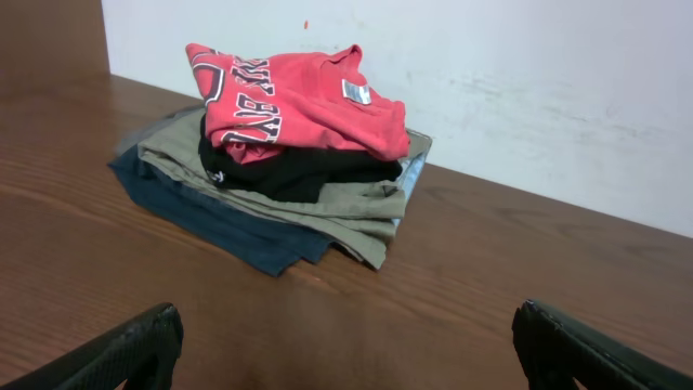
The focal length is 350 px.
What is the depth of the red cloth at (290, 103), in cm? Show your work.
Real size ≈ 21.1 cm
Edges: (206, 103), (402, 103)
Apparent size = 402 − 206 = 196 px
Distance = focal length × real size / apparent size = 350 × 21.1 / 196 = 37.7 cm
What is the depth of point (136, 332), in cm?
7.5
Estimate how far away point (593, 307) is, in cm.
38.6
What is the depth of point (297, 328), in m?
0.280
